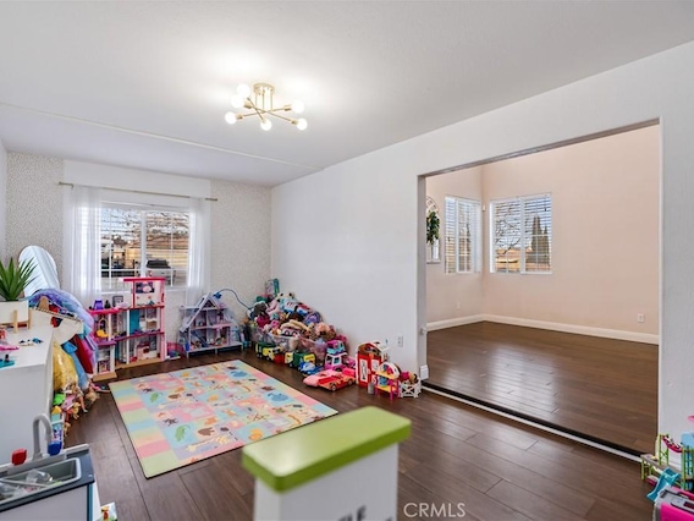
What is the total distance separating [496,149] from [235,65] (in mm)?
2183

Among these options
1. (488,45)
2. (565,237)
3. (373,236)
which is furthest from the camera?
(565,237)

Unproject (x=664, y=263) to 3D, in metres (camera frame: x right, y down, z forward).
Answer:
(1.99, 0.02, 2.19)

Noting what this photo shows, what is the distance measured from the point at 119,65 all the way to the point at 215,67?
0.64m

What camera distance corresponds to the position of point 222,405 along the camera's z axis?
3.21 m

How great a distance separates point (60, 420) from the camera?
248 centimetres

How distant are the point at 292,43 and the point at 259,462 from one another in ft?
7.41

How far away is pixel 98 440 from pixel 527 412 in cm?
338

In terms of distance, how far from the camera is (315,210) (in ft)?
17.0

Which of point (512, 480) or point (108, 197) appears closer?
point (512, 480)

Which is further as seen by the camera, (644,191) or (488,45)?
(644,191)

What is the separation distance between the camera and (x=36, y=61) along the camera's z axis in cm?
226

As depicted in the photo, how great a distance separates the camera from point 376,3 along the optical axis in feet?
5.79

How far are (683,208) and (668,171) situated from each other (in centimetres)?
25

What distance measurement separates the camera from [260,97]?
8.82ft

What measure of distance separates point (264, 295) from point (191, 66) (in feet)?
13.8

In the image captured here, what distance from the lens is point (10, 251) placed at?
4.00 meters

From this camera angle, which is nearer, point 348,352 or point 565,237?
point 348,352

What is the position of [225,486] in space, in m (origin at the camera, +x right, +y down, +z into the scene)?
(-0.73, 1.35, 2.08)

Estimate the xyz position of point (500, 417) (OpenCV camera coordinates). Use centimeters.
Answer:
(130, 133, 295)

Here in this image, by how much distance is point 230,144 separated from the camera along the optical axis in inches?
155

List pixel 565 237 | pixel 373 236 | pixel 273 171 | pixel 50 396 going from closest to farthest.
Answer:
1. pixel 50 396
2. pixel 373 236
3. pixel 273 171
4. pixel 565 237

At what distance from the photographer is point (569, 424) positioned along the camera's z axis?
269cm
